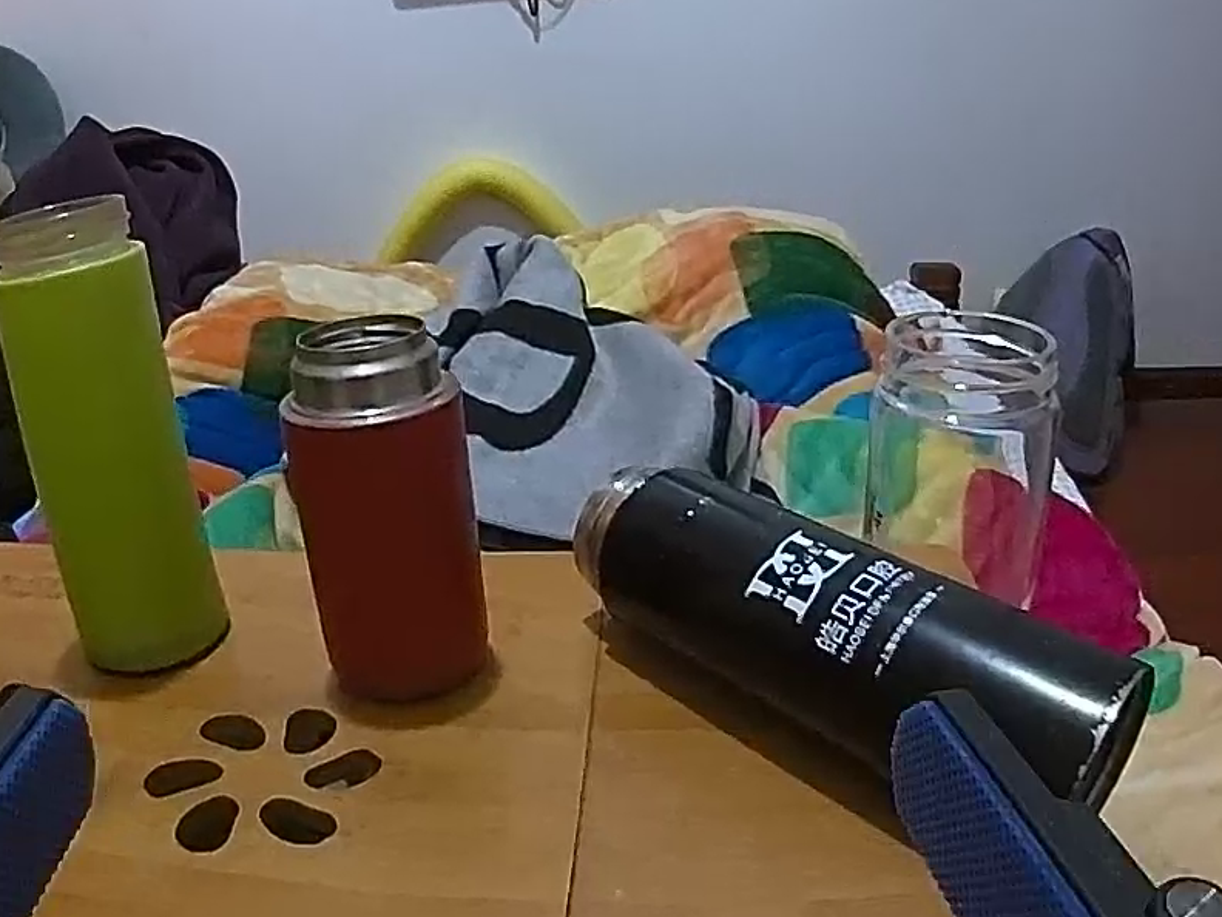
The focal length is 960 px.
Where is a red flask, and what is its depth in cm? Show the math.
Location: (391, 513)
Edge pixels: (298, 522), (474, 499)
Span in pixels = sqrt((474 - 298)^2 + (522 - 499)^2) = 177 px
True span: about 5.9 cm
Distance = focal length * true span / span in pixels = 960 * 5.9 / 177 = 32.0 cm
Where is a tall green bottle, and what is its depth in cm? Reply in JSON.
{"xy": [104, 442], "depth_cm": 32.9}
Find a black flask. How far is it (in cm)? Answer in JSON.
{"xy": [863, 627], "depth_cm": 25.4}
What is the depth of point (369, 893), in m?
0.249
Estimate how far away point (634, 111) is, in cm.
174.3
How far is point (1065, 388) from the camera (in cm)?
152.8
